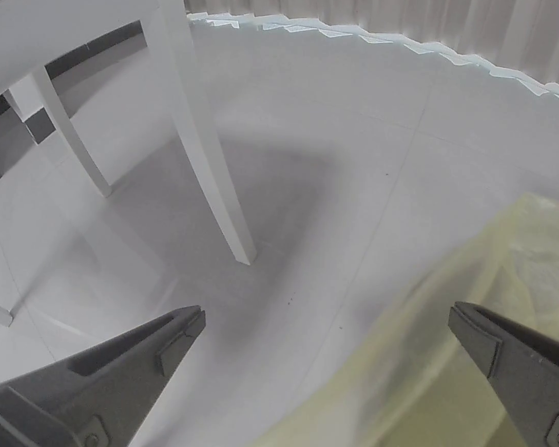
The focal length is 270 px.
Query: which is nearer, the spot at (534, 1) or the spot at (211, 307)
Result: spot at (211, 307)
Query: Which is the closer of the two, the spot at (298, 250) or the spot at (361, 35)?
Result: spot at (298, 250)
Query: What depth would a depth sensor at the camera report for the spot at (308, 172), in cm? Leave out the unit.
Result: 51.6
